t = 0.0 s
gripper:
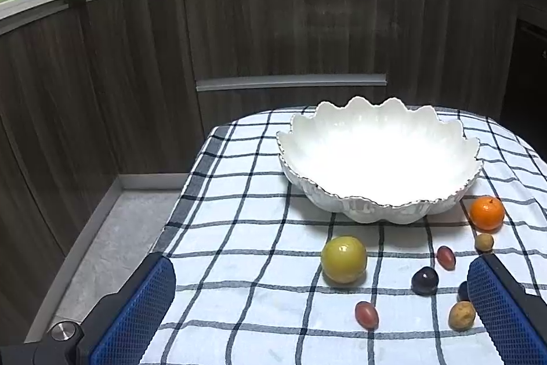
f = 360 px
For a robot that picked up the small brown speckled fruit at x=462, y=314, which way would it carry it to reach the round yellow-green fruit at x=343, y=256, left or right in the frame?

Left.

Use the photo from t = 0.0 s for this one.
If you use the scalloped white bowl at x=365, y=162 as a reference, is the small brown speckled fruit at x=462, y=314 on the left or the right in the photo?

Right.

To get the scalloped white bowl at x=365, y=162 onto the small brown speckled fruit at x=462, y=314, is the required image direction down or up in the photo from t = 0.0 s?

Down.

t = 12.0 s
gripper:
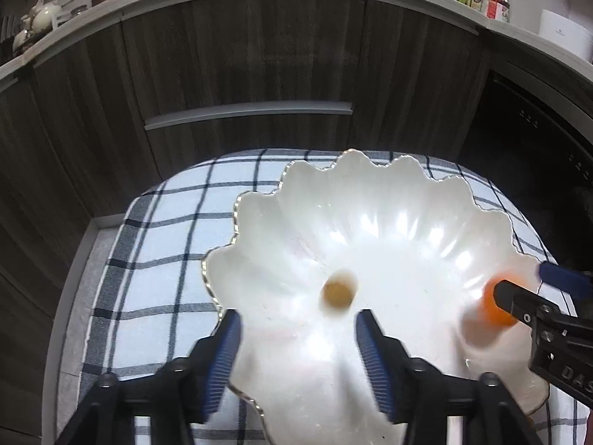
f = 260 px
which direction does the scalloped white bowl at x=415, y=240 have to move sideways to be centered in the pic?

Left.

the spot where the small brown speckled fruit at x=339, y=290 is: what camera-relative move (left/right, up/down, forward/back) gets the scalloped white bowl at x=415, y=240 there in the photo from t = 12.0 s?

8.8 centimetres to the left, then 4.1 centimetres down, then 4.9 centimetres back.

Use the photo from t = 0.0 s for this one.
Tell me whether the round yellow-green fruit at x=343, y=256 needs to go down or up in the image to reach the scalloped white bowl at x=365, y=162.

Up.

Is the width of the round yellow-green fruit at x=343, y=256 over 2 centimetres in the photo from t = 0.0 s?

Yes.

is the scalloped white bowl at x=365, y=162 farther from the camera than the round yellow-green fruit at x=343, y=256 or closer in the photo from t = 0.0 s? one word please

Farther.

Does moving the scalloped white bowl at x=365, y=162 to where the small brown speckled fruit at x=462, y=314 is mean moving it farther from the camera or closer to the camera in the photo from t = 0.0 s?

Closer.

